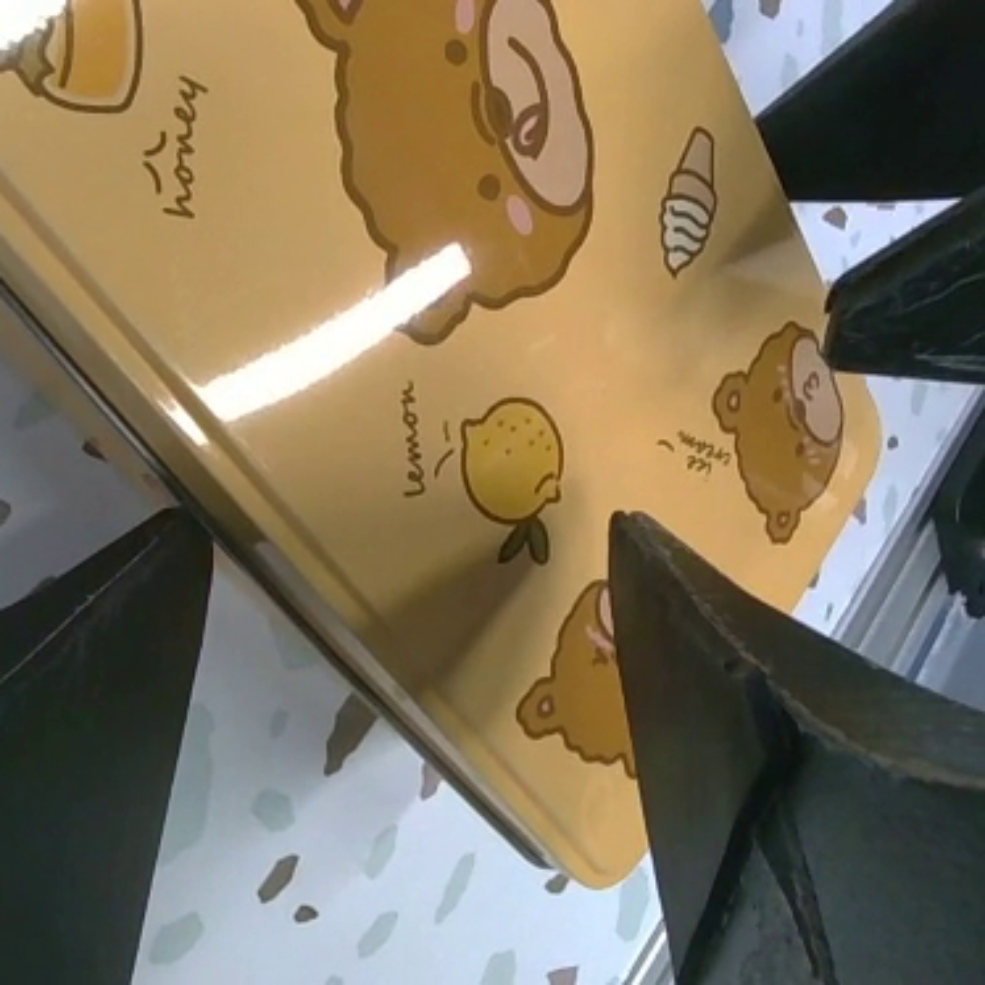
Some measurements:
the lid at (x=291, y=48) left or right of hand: left
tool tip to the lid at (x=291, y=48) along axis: 29 millimetres
